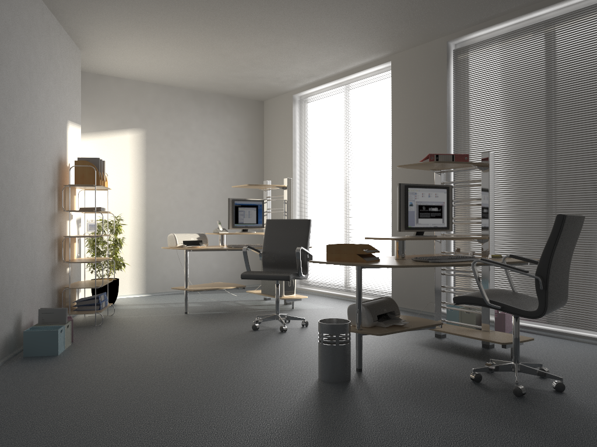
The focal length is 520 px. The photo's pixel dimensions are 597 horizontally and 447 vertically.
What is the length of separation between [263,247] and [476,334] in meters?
2.23

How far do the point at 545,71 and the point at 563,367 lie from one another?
2.66 metres

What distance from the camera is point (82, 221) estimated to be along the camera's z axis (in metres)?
6.72

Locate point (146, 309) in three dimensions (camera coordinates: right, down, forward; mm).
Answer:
(-1761, 1004, 5995)

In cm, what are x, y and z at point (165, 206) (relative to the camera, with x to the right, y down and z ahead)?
(-190, -25, 739)

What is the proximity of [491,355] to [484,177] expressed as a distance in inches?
54.7

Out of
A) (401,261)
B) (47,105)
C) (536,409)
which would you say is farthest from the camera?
(47,105)

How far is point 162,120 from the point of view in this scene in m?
7.36

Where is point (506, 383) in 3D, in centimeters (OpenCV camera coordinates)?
(130, 99, 321)

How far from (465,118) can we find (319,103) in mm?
2655

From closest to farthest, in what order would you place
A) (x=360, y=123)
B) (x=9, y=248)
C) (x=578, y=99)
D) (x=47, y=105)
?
(x=9, y=248)
(x=578, y=99)
(x=47, y=105)
(x=360, y=123)

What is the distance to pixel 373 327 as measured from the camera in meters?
3.56

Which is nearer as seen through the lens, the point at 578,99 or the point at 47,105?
the point at 578,99

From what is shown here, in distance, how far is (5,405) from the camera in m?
2.83

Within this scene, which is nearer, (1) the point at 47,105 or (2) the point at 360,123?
(1) the point at 47,105

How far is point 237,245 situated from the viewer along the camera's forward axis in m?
5.79

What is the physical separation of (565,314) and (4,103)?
15.9ft

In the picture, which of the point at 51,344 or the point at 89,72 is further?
the point at 89,72

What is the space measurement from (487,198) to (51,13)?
4278mm

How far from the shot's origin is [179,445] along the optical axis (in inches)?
91.0

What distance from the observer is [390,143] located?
6217 millimetres

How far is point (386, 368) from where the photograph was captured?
3.54 m

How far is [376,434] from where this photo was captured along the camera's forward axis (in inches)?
95.7
